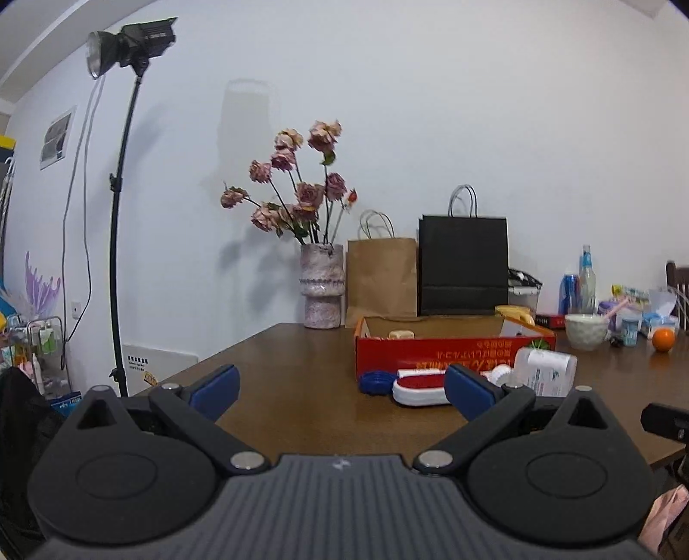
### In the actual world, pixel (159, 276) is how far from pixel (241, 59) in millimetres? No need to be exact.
The distance is about 952 mm.

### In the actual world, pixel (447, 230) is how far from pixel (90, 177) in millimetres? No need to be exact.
The distance is about 1646 mm.

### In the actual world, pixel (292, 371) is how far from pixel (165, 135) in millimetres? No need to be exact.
The distance is about 1178 mm.

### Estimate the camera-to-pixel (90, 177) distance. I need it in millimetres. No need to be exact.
Estimated at 1173 mm.

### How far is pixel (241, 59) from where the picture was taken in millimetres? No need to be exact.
Estimated at 1028 mm.

